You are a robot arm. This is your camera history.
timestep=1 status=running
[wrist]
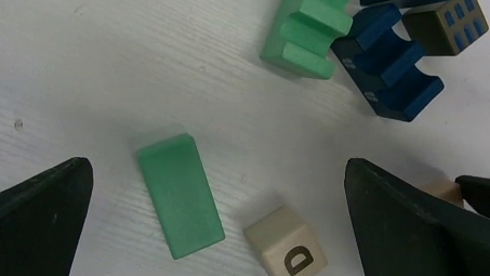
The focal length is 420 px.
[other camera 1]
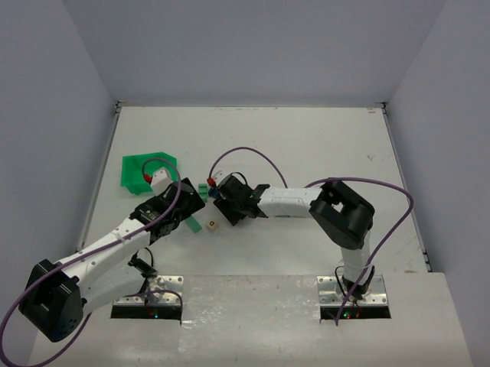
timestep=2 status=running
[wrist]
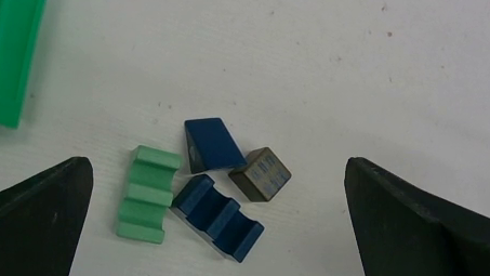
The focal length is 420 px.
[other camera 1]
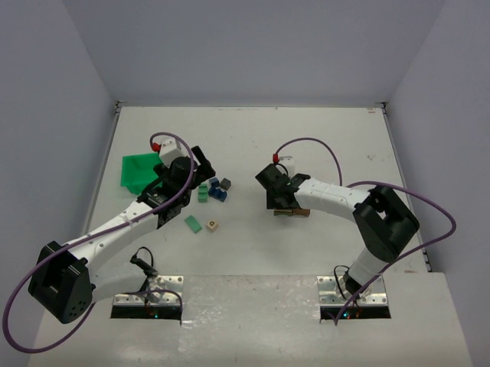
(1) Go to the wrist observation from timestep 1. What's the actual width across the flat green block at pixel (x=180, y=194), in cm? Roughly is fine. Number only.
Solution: 3
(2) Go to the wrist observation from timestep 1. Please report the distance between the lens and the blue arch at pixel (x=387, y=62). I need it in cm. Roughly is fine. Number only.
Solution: 23
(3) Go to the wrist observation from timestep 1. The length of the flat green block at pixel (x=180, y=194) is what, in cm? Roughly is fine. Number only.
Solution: 6
